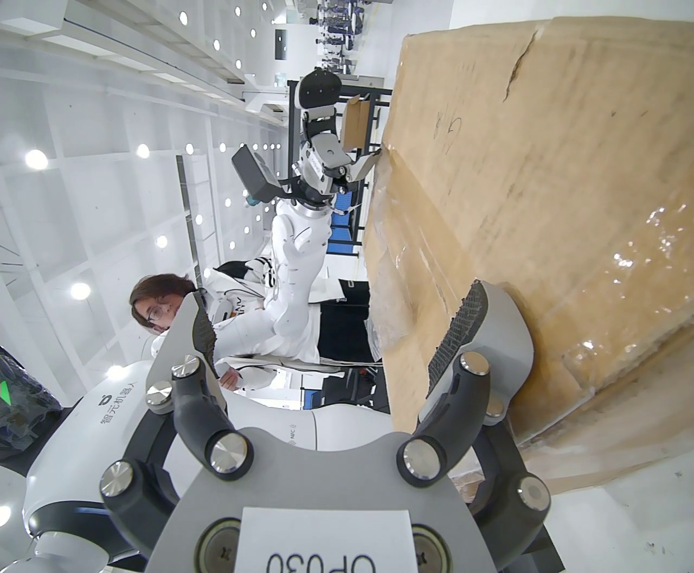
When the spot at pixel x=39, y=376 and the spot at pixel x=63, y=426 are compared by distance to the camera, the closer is the spot at pixel x=63, y=426.
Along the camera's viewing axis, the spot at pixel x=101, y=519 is 0.303 m out.
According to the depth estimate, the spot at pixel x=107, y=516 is 0.303 m from the camera.
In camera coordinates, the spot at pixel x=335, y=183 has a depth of 0.350 m.
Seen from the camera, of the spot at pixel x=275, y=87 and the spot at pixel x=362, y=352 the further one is the spot at pixel x=275, y=87.
